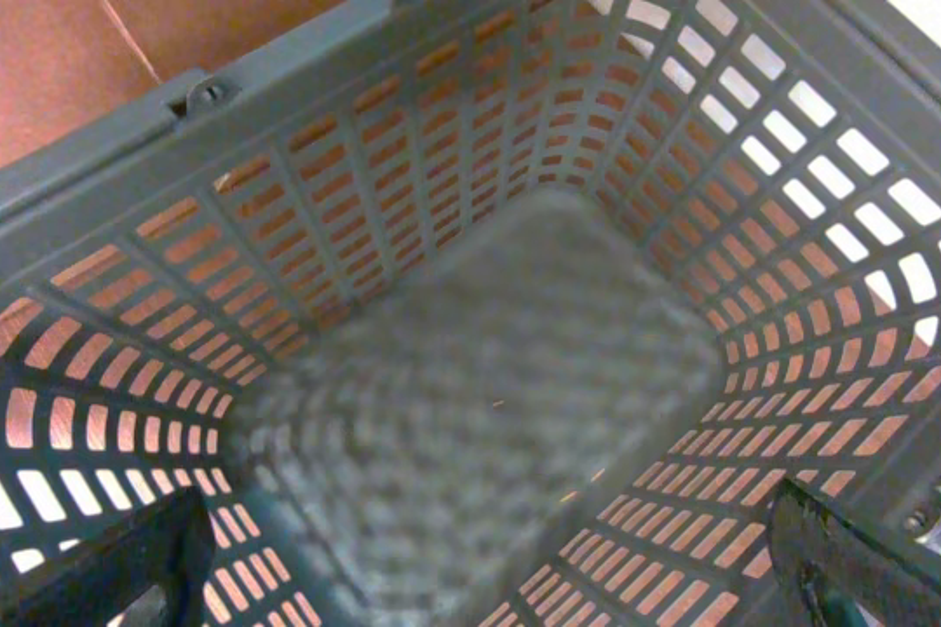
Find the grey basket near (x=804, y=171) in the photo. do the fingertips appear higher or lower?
lower
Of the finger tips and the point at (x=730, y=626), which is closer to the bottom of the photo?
the point at (x=730, y=626)
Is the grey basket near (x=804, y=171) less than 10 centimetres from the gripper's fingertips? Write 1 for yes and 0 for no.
0
